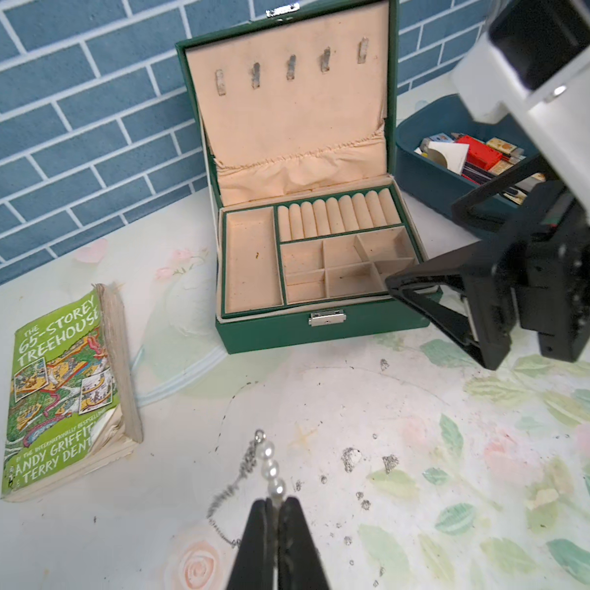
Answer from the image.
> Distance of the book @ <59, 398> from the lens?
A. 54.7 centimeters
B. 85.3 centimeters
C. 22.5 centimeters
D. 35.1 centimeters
D
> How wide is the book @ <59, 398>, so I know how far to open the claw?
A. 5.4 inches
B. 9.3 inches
A
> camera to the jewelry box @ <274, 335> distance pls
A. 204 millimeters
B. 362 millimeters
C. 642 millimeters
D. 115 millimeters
B
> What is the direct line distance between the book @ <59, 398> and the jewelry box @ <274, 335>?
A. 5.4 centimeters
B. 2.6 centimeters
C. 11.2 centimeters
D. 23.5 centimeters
D
